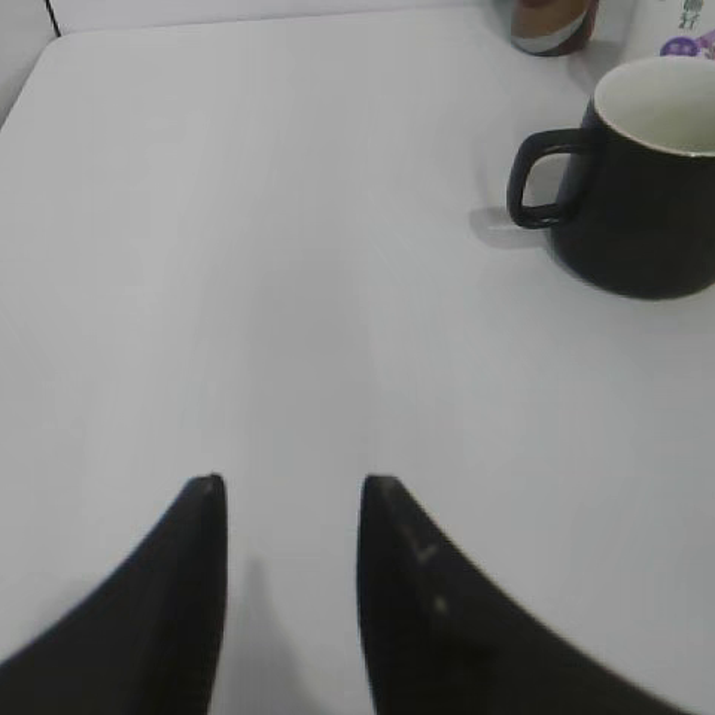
| move to the smaller dark mug in tool frame | Right 17.2 centimeters, up 0.2 centimeters, forward 24.4 centimeters. |
| move to the handle in tool frame | Right 12.7 centimeters, up 3.2 centimeters, forward 26.9 centimeters. |
